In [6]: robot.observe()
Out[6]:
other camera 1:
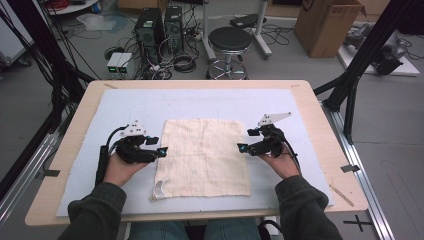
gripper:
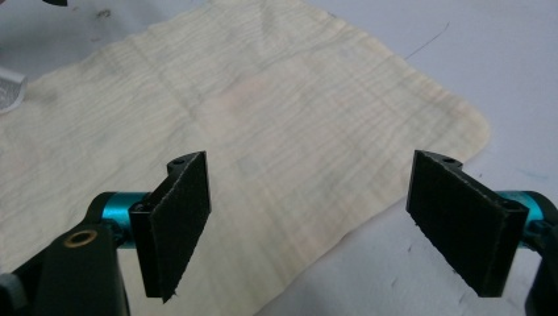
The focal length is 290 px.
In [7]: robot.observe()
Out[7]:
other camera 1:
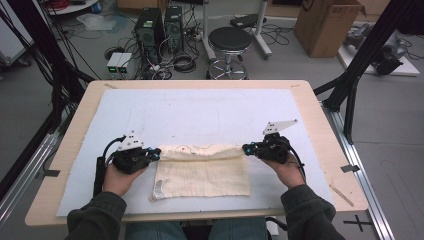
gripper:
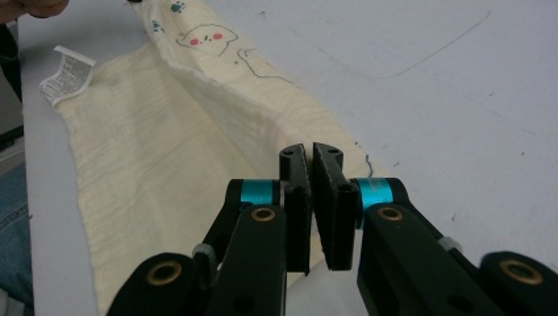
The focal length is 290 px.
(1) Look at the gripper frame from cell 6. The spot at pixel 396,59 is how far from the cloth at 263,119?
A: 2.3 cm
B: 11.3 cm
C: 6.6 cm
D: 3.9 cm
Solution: B
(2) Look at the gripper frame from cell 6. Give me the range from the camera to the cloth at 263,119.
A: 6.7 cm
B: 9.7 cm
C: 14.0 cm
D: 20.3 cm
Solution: D
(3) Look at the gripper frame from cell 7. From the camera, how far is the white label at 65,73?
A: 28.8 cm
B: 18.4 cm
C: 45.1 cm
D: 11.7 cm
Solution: A
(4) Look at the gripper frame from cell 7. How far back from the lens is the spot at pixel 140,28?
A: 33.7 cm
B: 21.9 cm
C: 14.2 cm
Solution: A
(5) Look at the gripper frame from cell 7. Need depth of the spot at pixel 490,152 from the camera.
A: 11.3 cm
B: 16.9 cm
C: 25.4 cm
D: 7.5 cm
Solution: B
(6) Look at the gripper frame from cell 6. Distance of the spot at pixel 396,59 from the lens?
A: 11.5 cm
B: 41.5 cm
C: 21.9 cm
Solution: C
